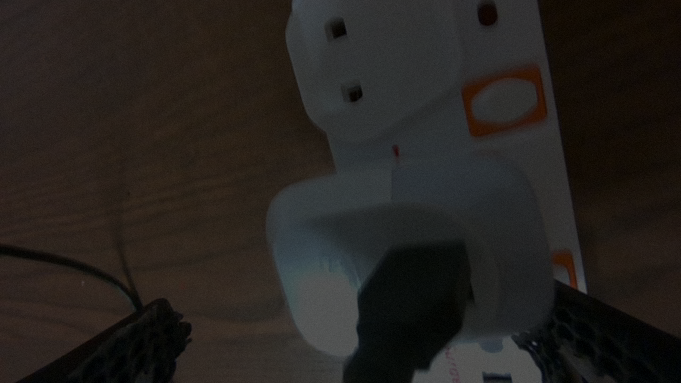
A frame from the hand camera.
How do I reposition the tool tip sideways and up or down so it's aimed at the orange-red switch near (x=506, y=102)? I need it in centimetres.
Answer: 4.5 centimeters to the right, then 5.4 centimeters up
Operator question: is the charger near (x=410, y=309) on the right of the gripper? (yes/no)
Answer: Yes
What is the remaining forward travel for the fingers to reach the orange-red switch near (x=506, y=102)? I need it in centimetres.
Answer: 2.2 centimeters
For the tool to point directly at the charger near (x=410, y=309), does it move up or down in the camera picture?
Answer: Up
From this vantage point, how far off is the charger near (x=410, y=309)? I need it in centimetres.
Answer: 4.8 centimeters
